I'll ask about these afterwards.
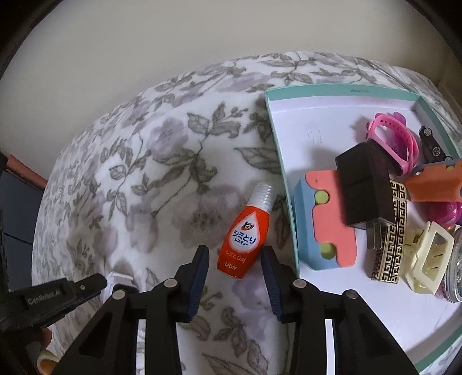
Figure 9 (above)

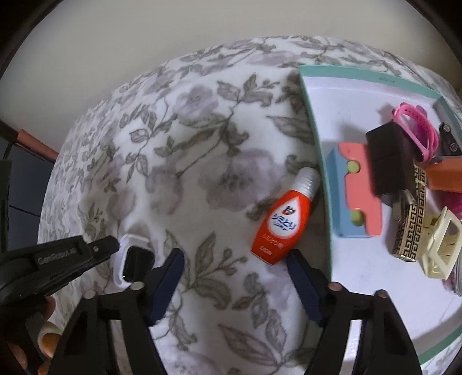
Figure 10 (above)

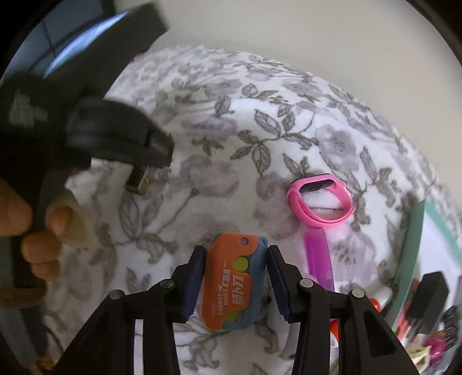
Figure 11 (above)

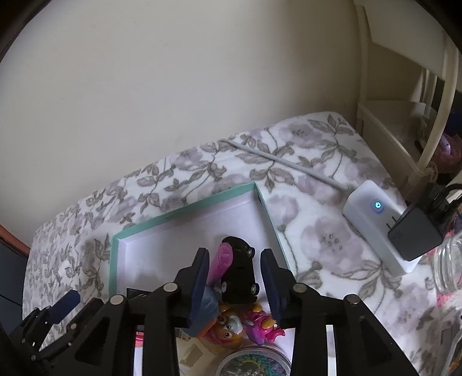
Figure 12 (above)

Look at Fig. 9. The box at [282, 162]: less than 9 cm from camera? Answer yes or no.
no
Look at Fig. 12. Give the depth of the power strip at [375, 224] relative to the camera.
It's about 14.1 cm away.
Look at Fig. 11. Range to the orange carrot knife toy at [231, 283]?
It's roughly 10.1 cm from the lens.
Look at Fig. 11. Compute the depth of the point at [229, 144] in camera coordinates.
The depth is 18.8 cm.
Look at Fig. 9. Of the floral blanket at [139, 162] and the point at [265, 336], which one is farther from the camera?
The floral blanket at [139, 162], it's more distant.
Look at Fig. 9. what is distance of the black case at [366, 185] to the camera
About 8.5 cm from the camera.
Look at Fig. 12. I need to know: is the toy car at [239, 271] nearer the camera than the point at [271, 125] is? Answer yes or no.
yes
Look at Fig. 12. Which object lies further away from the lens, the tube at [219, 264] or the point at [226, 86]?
The point at [226, 86] is further away.
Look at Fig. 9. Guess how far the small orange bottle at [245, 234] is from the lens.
The small orange bottle at [245, 234] sits about 11.6 cm away.
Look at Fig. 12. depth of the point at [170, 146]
It's about 35.7 cm away.
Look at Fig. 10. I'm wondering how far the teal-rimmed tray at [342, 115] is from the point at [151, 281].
roughly 19.8 cm
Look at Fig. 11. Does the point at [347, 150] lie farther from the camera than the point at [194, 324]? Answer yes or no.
yes
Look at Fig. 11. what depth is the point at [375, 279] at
I'd estimate 11.8 cm.
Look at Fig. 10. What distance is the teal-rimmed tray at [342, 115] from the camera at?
13.2 cm or so.
